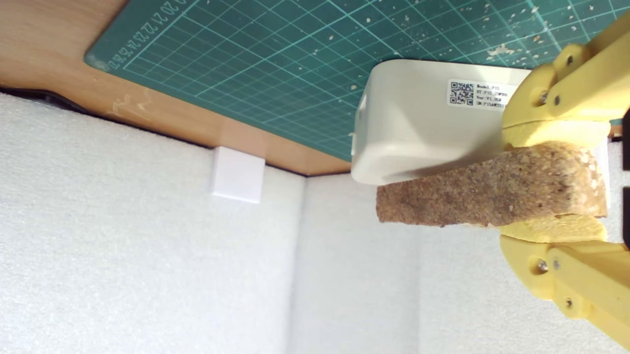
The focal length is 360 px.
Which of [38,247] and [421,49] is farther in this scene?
[38,247]

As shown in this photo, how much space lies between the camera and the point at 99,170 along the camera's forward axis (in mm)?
415

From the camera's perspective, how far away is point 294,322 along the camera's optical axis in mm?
577

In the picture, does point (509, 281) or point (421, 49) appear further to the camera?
point (509, 281)

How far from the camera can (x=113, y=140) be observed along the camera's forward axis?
427 millimetres

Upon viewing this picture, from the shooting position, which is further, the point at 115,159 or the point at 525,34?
the point at 115,159

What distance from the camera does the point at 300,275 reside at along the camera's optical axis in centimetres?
58.5

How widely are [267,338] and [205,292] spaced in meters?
0.13

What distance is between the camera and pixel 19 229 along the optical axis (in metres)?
0.36

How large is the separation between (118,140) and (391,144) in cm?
34.0

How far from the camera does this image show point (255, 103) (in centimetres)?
33.5

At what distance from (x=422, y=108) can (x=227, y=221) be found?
356 millimetres

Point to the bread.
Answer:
(485, 193)

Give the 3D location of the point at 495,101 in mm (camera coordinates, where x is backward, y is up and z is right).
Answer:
(-229, 52, 118)

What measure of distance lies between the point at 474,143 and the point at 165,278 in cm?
38.4

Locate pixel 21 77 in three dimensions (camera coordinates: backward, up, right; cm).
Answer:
(-34.2, 10.1, -26.7)

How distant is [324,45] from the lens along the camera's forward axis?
0.23 meters

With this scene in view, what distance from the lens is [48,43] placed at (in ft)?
0.90
